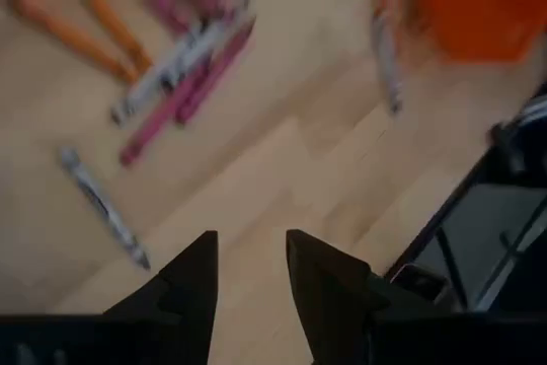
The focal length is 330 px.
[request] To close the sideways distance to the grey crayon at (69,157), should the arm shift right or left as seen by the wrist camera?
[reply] left
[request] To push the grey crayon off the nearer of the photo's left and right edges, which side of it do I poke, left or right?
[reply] right
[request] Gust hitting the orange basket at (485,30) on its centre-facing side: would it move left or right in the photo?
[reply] right
